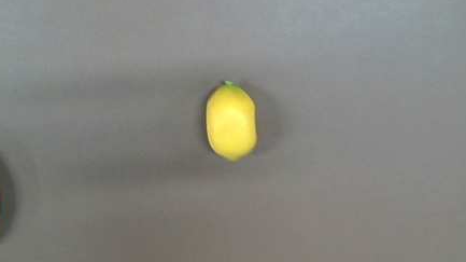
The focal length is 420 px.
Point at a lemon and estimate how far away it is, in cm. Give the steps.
Location: (231, 127)
Opposite edges: (231, 82), (231, 160)
Span in the image = 160 - 82 = 78 px
Real span ≈ 9.1 cm
Depth = focal length * real span / span in the image = 420 * 9.1 / 78 = 49.0 cm
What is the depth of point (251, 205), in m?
0.560
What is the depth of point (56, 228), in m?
0.582
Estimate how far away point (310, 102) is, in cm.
51.8
